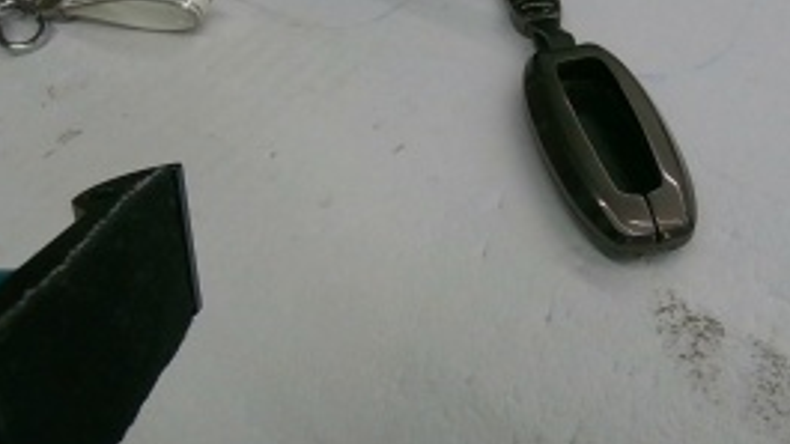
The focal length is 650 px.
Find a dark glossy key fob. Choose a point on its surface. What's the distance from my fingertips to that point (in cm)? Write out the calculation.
Where the fingertips would meet: at (482, 198), depth ≈ 11.2 cm
Dark glossy key fob: at (609, 150), depth ≈ 19.6 cm
Ahead = object depth - fingertip depth = 19.6 - 11.2 = 8.4 cm
Right of the fingertips ≈ 4.5 cm
Down from the fingertips ≈ -0.9 cm
Straight-line distance = sqrt(ahead^2 + right^2 + down^2) = sqrt(8.4^2 + 4.5^2 + (-0.9)^2) = 9.6 cm
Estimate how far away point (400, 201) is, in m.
0.206
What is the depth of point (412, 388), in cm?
16.3
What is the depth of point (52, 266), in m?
0.064
